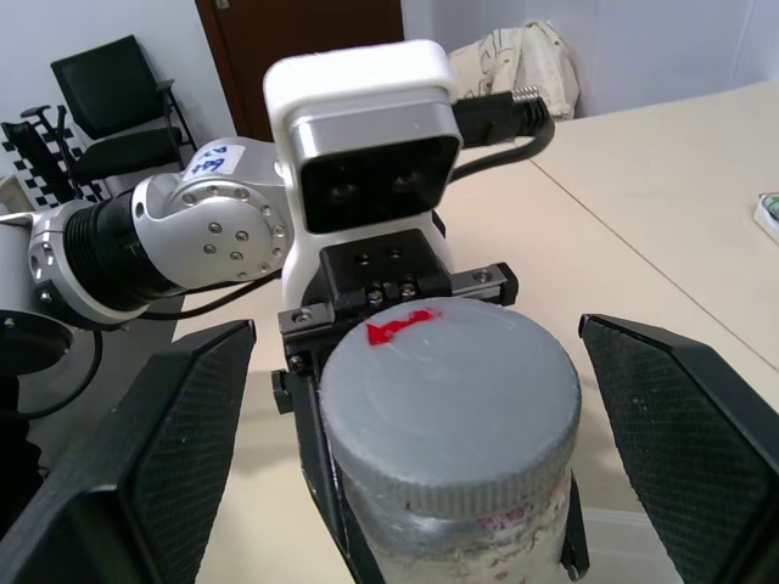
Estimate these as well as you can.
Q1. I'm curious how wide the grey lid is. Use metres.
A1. roughly 0.044 m

